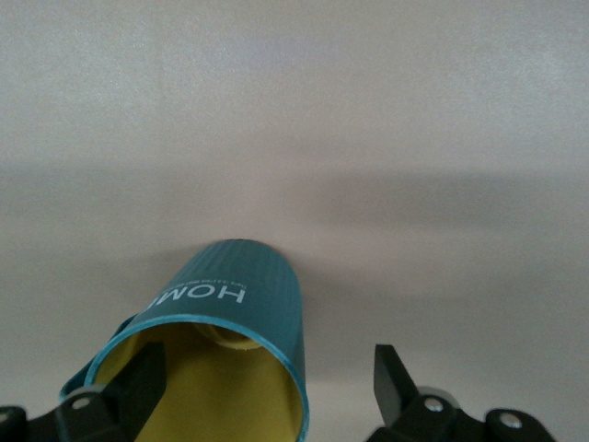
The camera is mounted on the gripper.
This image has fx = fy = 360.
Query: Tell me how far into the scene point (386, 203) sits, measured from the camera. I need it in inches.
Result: approx. 8.0 in
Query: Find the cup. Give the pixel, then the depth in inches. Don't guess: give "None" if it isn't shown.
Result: (230, 294), 5.5 in
